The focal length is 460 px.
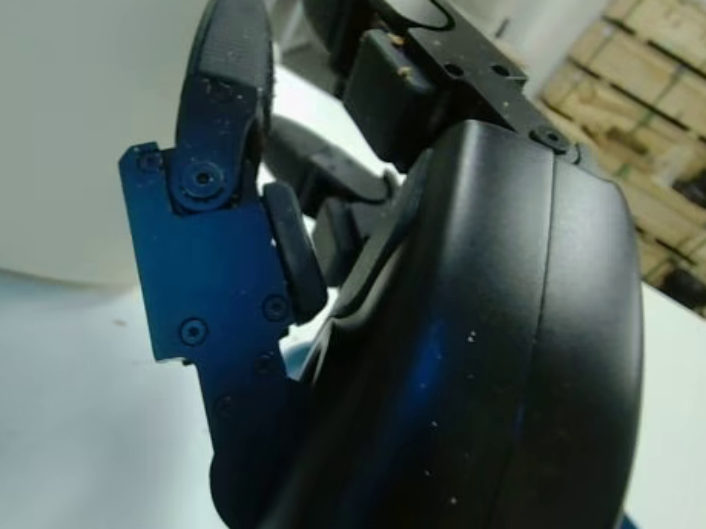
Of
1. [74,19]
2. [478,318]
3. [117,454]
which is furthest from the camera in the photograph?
[117,454]

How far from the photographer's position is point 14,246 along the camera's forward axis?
0.212 meters

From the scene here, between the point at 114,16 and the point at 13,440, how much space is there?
6.76 inches

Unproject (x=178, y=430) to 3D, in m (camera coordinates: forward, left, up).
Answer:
(0.219, 0.083, -0.078)

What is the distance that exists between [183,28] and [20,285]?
0.521ft

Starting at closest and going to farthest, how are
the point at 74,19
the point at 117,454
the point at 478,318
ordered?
the point at 478,318, the point at 74,19, the point at 117,454

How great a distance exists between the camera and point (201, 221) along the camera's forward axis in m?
0.074

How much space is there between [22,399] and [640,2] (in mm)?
2936

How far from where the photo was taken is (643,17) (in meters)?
2.307

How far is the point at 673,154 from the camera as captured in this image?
2.522 m

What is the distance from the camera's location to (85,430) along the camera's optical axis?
0.197m

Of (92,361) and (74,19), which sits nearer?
(74,19)

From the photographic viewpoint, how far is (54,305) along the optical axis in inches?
8.91

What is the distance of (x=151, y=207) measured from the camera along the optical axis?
0.073 meters

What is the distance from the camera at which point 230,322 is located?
7.2cm

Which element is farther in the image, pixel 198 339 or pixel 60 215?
pixel 60 215

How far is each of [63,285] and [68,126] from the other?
0.320 ft

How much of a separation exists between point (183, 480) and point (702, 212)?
10.185ft

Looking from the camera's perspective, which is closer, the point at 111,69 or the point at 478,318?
the point at 478,318

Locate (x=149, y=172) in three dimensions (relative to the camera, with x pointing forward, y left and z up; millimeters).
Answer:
(74, 34, 15)

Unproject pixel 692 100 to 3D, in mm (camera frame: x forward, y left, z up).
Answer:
(2404, -1714, 834)

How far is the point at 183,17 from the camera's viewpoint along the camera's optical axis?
0.161 meters
